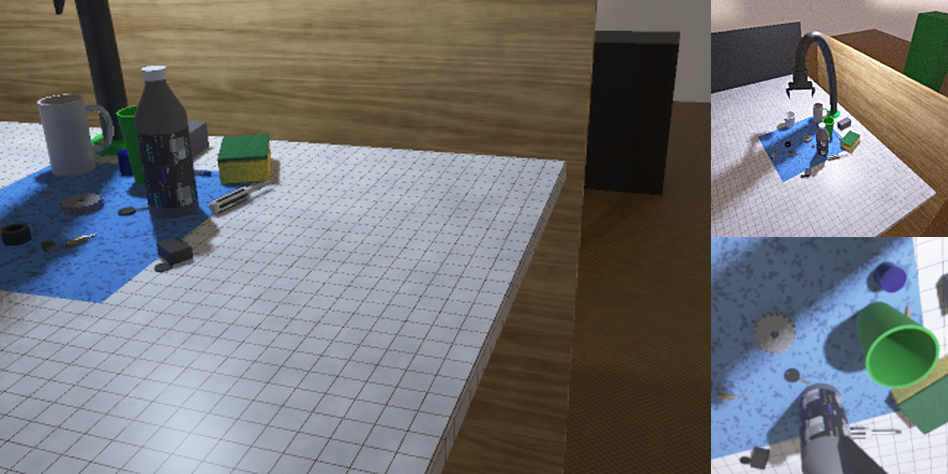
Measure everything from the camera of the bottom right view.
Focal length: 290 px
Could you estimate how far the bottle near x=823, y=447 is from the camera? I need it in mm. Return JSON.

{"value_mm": 314}

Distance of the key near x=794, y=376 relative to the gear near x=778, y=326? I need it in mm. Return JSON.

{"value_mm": 83}

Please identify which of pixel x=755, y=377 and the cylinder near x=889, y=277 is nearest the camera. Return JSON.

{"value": "cylinder near x=889, y=277"}

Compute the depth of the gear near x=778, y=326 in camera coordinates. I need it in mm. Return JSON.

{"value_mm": 369}

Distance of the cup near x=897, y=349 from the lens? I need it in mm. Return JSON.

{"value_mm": 367}

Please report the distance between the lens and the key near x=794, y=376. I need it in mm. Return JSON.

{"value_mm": 414}

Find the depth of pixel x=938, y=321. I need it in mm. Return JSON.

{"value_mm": 409}

